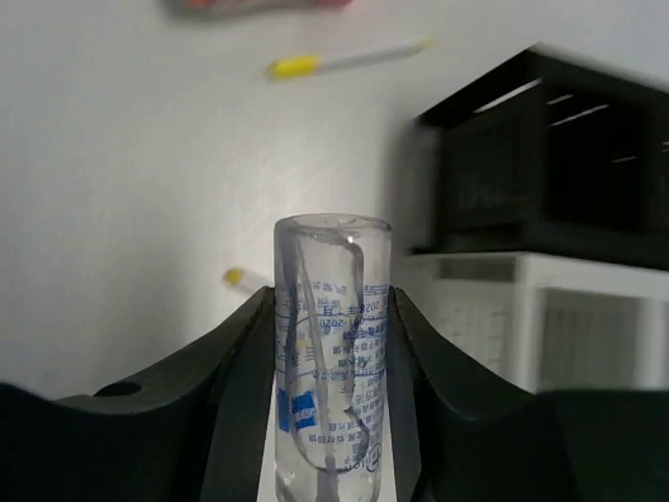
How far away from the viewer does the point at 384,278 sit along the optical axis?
0.134m

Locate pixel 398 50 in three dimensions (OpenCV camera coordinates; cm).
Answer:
(4.8, -15.0, 36.8)

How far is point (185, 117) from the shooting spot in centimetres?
32.4

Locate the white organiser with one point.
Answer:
[607,315]

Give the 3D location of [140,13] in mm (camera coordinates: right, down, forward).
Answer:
(-124, -152, 318)

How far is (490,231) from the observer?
287 mm

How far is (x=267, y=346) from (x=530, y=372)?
169 mm

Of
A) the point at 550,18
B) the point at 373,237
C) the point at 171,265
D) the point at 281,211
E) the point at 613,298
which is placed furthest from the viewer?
the point at 550,18

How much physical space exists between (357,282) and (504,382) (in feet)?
0.175

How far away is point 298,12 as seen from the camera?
35.0 cm

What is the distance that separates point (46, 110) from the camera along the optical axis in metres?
0.300

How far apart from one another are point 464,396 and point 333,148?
29.7 cm

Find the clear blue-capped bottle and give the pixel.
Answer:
[332,365]

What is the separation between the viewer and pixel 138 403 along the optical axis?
6.7 cm

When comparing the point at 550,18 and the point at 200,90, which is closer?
the point at 200,90

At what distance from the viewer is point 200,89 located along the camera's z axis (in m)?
0.328

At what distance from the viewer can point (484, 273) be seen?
0.959 feet

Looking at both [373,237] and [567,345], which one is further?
[567,345]

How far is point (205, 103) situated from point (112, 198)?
85mm
